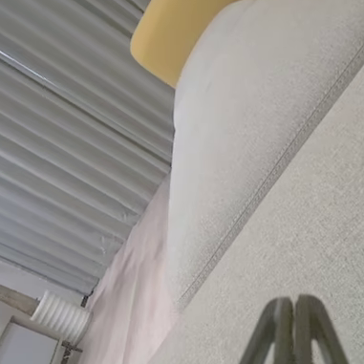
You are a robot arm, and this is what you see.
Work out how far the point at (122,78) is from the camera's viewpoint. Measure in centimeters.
roughly 372.9 cm
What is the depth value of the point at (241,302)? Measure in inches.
roughly 12.4 in
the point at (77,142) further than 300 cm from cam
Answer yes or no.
yes
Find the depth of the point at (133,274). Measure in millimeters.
roughly 2924 mm
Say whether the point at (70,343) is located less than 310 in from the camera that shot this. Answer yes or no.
yes
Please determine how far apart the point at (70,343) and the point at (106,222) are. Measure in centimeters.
roughly 112.0 cm
